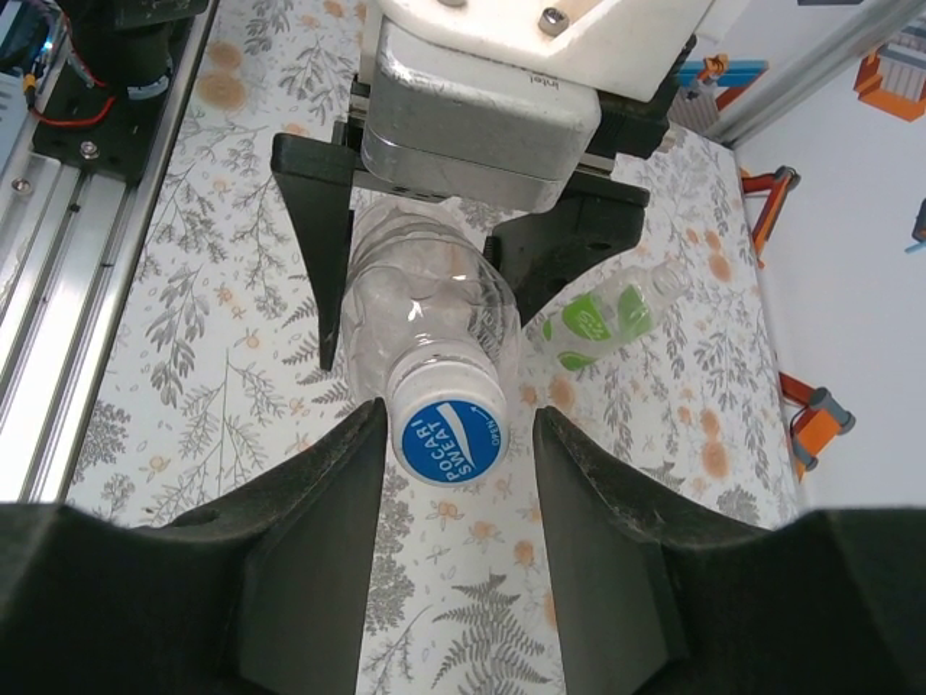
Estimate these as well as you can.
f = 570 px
- Suppose wrapping paper unrolled sideways across the frame reached the aluminium base rail seen at x=58, y=261 first and the blue cap seen at x=450, y=436 second. Which edge, left or right, did it start at?
- Left
- Sorting objects by depth in ascending order, with depth measured from the camera, which comes last, the aluminium base rail seen at x=58, y=261 or the blue cap seen at x=450, y=436?
- The aluminium base rail
- Is it true that the blue cap seen at x=450, y=436 is closer to the camera than the aluminium base rail seen at x=58, y=261?
- Yes
- Which side of the squat green bottle seen at x=593, y=323, left or right in the image, would need padding to protect it from a sideways knock against the blue cap seen at x=450, y=436?
- Left
- To place a caption next to the squat green bottle seen at x=593, y=323 outside the gap between the squat green bottle seen at x=593, y=323 and the gripper, should it sit to the left or right of the squat green bottle seen at x=593, y=323?
- Right
- If the aluminium base rail seen at x=58, y=261 swapped spots with whatever lies at the centre of the frame, would the centre item head right or left?
- Left
